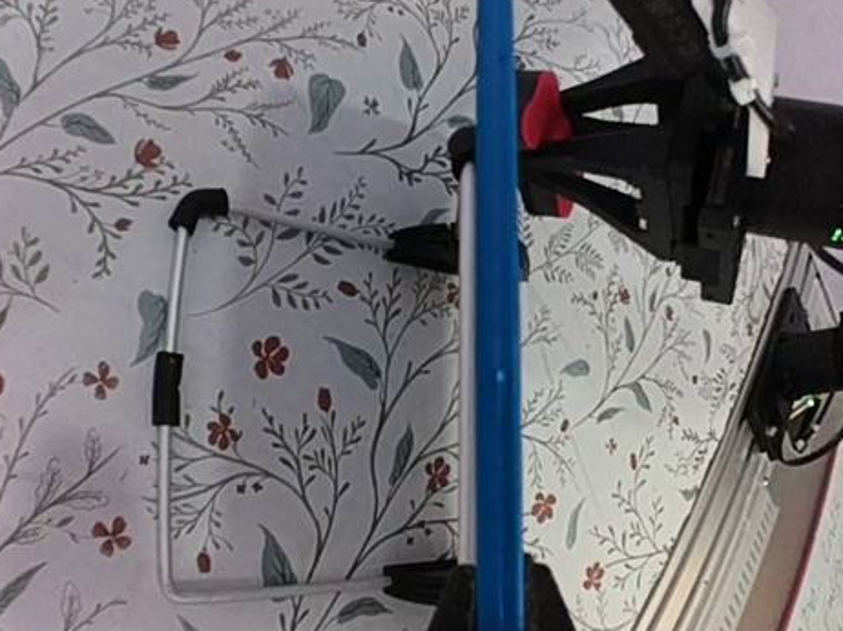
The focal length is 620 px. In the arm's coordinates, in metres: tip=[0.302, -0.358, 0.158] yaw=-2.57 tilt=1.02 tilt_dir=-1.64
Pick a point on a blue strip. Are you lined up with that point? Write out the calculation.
Blue strip: at (497, 126)
Spot straight below the gripper: (207, 505)
Error right in the picture ≈ -0.021 m, ignoring height (the point only appears right of the landing spot because of the viewpoint)
Error up in the picture ≈ 0.066 m
Picture right, in the arm's axes = (cos(yaw), sin(yaw)) = (cos(-2.57), sin(-2.57)) = (-0.841, -0.541)
Picture up, in the arm's axes = (-sin(yaw), cos(yaw)) = (0.541, -0.841)
Move = error right * picture right + error up * picture up = -0.021 * (-0.841, -0.541) + 0.066 * (0.541, -0.841) = (0.053, -0.044) m
New position = tip + move = (0.302, -0.358) + (0.053, -0.044) = (0.355, -0.402) m
Length of the move = sqrt(0.053^2 + (-0.044)^2) = 0.069 m
Lined up (within 0.02 m)? 0.069 >= 0.02, so no
